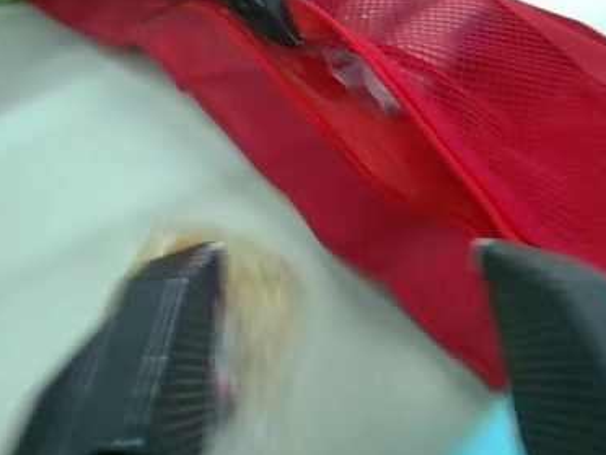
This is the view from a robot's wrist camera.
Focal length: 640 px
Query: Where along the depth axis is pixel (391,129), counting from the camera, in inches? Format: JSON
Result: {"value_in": 10.2}
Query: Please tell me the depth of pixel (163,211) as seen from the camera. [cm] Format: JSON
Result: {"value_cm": 25.2}
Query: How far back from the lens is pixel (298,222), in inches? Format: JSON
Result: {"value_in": 9.8}
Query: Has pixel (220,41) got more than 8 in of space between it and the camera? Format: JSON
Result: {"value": true}
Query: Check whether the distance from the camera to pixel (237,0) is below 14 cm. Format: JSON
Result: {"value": false}
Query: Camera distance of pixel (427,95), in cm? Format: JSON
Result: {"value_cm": 26.1}
